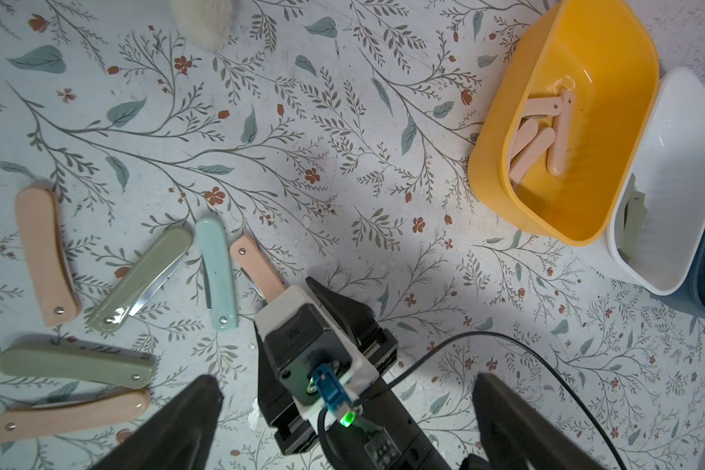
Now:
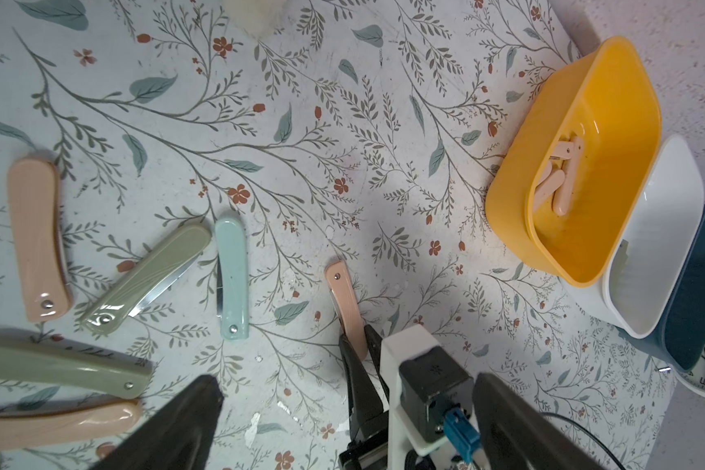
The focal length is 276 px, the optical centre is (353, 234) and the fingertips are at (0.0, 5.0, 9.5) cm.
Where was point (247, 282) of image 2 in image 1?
[232, 276]
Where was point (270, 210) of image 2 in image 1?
[246, 207]
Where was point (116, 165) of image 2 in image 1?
[103, 184]
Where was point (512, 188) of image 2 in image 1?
[487, 153]
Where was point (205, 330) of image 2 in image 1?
[199, 323]
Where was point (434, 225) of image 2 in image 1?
[415, 202]
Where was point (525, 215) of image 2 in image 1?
[501, 178]
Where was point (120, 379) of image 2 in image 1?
[128, 372]
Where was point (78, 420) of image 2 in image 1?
[97, 409]
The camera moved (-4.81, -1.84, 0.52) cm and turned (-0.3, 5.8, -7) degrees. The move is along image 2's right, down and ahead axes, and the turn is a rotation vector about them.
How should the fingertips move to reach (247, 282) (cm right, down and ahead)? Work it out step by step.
Match in image 1: (232, 276)
Lens distortion: small
Corrected for the turn = (232, 276) rotated by (0.3, -5.8, 7) degrees = (193, 259)
Shift in x = 193 − 247 = -54 px
Pixels from centre = 193 − 353 = -160 px
Depth = (focal length × move right − pixels from centre × move ahead) ÷ shift = (276 × (-4.81) − (-160) × 0.52) ÷ (-54) = (-1327.56 − (-83.2)) ÷ (-54) = -1244.36 ÷ (-54) = 23.0 cm
Right of the camera ≈ -8.8 cm
Down from the camera ≈ 3.8 cm
Offset = (right, down, depth) − fingertips = (-8.8, 3.8, 23.0) − (0.0, 5.0, 9.5) = (-8.8, -1.2, 13.5) cm
Between the fingers? no
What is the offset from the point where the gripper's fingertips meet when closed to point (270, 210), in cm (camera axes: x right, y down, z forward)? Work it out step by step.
Match in image 1: (246, 207)
Lens distortion: small
Corrected for the turn = (246, 207) rotated by (0.3, -5.8, 7) degrees = (217, 189)
Shift in x = 217 − 270 = -53 px
Pixels from centre = 217 − 353 = -136 px
Depth = (focal length × move right − pixels from centre × move ahead) ÷ shift = (276 × (-4.81) − (-136) × 0.52) ÷ (-53) = (-1327.56 − (-70.72)) ÷ (-53) = -1256.84 ÷ (-53) = 23.7 cm
Right of the camera ≈ -7.1 cm
Down from the camera ≈ -1.9 cm
Offset = (right, down, depth) − fingertips = (-7.1, -1.9, 23.7) − (0.0, 5.0, 9.5) = (-7.1, -6.9, 14.2) cm
Between the fingers? no
